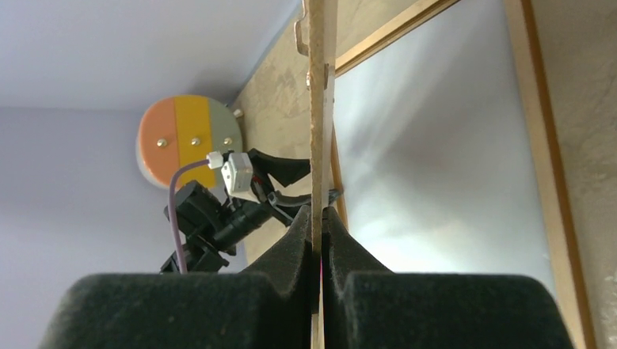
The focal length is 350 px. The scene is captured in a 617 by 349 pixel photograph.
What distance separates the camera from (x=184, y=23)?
26.16 inches

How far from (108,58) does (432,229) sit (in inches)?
28.37

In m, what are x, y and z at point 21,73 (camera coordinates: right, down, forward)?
(-0.598, -0.210, 0.735)

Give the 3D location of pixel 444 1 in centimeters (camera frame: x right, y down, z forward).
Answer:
(15.0, -19.0, 37.2)

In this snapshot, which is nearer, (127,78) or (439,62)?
(439,62)

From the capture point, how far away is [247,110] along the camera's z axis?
2.920ft

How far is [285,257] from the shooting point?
88mm

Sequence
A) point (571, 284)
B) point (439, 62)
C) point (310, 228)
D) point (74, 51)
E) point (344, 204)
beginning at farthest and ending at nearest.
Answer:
1. point (74, 51)
2. point (344, 204)
3. point (439, 62)
4. point (571, 284)
5. point (310, 228)

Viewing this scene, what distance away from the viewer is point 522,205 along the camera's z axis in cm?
31.8

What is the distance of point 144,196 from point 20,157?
0.918 feet

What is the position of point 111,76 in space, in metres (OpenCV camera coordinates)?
(-0.446, -0.222, 0.791)

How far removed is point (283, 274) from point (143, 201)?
3.140 ft

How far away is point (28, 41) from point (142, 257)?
20.81 inches

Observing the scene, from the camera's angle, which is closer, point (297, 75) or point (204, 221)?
point (204, 221)

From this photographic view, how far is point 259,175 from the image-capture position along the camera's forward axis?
527 mm

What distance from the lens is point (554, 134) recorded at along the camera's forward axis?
290 millimetres

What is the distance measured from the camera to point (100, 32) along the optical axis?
651 millimetres

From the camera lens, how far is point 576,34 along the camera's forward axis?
0.889ft

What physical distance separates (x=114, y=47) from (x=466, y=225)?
72.2 cm

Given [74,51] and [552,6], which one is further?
[74,51]

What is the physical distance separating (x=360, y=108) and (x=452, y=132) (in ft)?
0.536

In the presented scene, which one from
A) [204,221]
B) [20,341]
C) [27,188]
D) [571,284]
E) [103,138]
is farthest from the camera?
[103,138]

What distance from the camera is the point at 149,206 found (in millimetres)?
932
